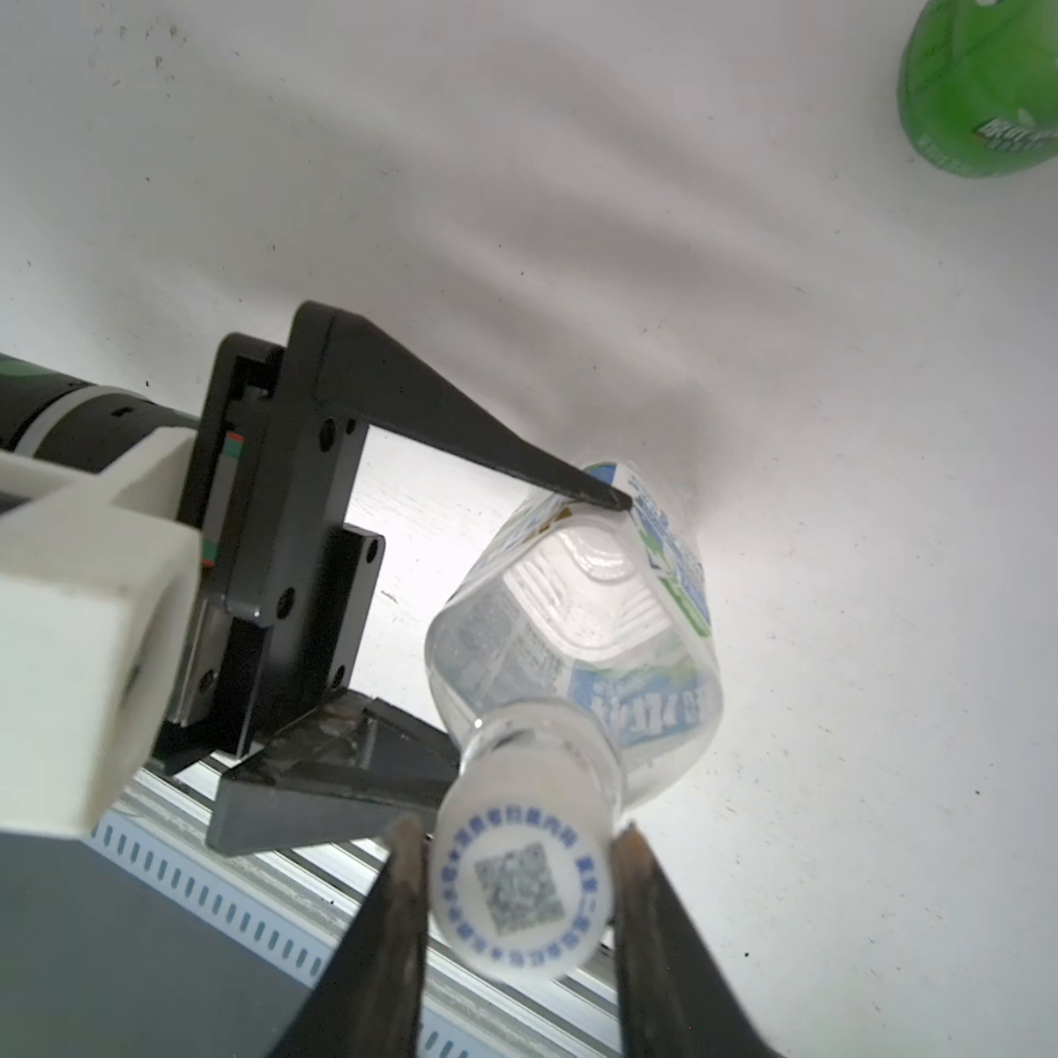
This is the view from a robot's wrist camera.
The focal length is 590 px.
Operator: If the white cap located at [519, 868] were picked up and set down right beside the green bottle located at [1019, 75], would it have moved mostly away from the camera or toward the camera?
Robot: away from the camera
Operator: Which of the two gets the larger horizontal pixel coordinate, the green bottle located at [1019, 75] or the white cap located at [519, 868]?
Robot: the green bottle
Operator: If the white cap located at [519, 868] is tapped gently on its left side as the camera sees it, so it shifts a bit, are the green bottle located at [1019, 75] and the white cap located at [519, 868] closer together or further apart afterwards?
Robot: closer together
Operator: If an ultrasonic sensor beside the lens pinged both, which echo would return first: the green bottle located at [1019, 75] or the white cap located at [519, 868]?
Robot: the white cap
